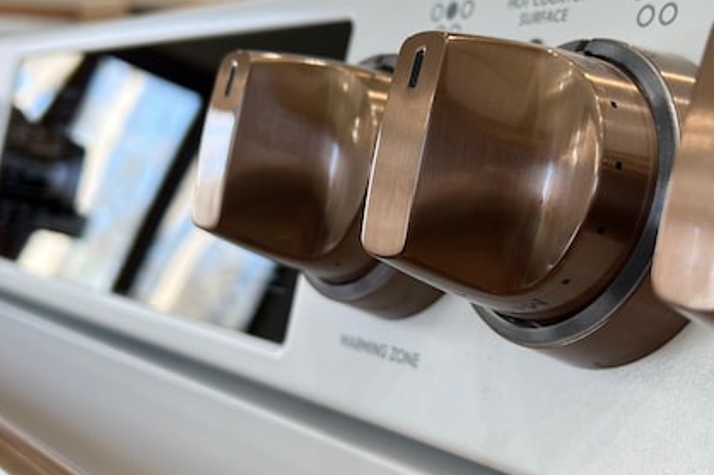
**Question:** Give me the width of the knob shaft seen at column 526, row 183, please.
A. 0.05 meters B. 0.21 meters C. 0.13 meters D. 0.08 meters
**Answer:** A. 0.05 meters

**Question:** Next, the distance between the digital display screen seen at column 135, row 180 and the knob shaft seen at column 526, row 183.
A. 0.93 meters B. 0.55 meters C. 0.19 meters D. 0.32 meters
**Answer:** C. 0.19 meters

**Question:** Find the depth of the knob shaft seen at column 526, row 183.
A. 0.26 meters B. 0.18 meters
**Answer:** A. 0.26 meters

